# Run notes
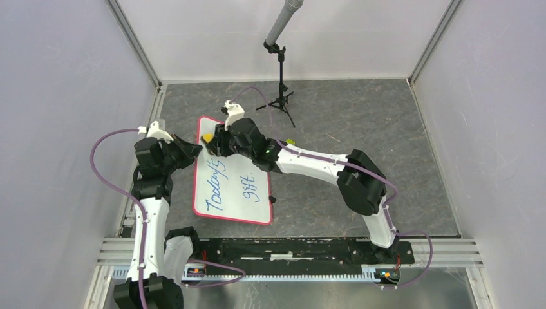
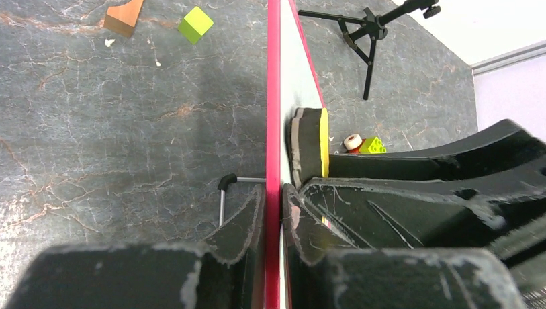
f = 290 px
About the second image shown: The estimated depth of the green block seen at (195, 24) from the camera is 31.6 centimeters.
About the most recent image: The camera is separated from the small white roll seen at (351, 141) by 44.8 centimeters.
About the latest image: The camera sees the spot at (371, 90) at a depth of 53.2 centimeters.
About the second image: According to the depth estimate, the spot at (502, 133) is 15.8 centimeters from the camera.
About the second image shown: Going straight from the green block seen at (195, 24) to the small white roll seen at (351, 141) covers 27.3 centimeters.
